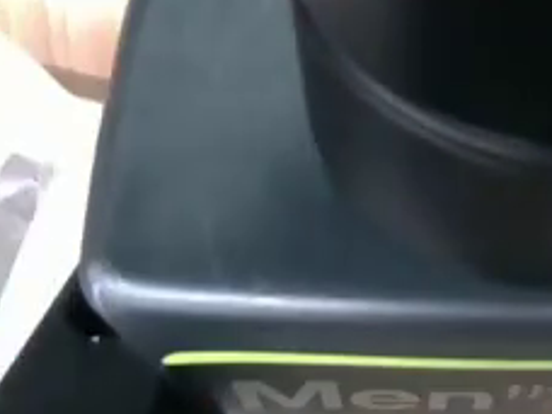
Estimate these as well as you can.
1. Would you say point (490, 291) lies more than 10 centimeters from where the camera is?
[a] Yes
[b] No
[b] No
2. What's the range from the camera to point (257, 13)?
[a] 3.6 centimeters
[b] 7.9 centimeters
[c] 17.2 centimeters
[b] 7.9 centimeters
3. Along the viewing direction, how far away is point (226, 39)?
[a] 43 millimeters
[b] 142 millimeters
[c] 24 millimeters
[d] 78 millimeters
[d] 78 millimeters
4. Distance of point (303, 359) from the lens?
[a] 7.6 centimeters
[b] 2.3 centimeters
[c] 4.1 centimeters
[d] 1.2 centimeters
[a] 7.6 centimeters
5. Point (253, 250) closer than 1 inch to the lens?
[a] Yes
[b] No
[b] No
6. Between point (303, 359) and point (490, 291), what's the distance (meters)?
0.019 meters
